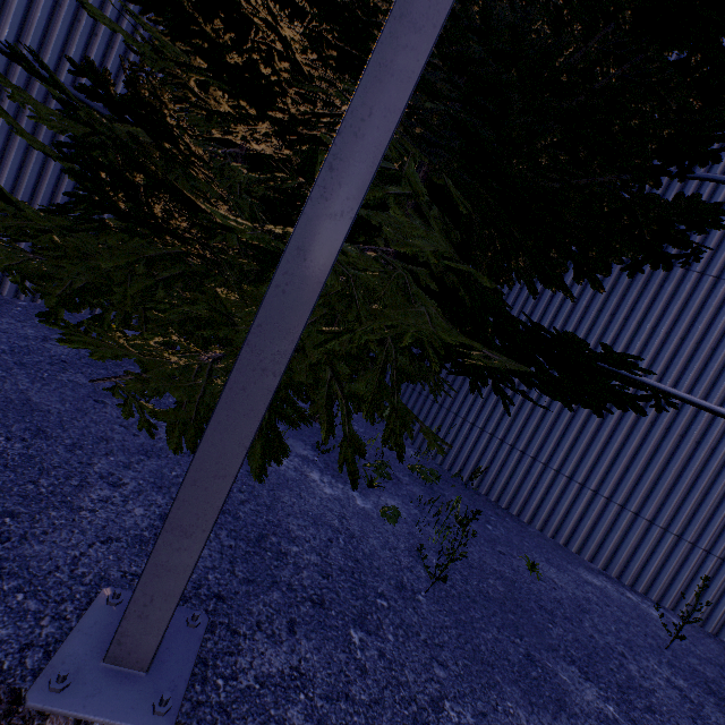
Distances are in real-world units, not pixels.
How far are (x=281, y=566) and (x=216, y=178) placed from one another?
449cm

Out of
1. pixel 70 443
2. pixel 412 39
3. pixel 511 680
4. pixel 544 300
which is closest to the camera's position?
pixel 412 39

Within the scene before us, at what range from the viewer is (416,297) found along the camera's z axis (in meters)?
4.41

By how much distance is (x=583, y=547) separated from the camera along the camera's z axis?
217 inches

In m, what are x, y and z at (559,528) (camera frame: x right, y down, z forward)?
(3.08, 2.60, 5.68)

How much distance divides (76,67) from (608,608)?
7579 mm

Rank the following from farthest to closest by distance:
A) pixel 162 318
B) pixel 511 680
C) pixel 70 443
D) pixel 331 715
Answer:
1. pixel 162 318
2. pixel 70 443
3. pixel 511 680
4. pixel 331 715

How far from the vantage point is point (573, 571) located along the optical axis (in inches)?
191

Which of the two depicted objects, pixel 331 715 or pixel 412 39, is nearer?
pixel 412 39

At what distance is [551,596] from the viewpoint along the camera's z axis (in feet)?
12.8

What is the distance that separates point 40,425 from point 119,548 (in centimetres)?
140

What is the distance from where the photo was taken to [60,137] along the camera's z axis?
185 inches

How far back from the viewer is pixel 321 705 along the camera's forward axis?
1.76 meters

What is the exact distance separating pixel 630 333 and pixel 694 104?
10.1 ft

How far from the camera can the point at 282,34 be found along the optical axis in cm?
299

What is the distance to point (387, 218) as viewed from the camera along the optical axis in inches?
188

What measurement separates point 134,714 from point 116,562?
0.83 metres

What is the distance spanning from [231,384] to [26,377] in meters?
3.22

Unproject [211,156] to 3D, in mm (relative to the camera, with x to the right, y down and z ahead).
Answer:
(-1978, -2690, 4742)

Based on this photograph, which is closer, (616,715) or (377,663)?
(377,663)

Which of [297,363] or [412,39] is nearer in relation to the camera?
[412,39]

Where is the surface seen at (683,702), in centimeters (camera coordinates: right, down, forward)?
(279, 296, 315)

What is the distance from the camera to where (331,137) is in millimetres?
3938
